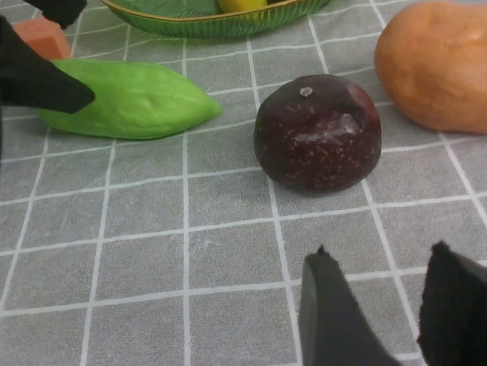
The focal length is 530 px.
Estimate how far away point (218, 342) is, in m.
0.234
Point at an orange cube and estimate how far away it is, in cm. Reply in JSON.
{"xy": [42, 38], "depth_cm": 40.2}
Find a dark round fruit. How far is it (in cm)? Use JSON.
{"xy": [317, 132], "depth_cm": 25.3}
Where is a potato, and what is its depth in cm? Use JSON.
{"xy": [455, 64], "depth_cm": 26.2}
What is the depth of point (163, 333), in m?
0.243
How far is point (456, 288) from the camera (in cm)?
10.7
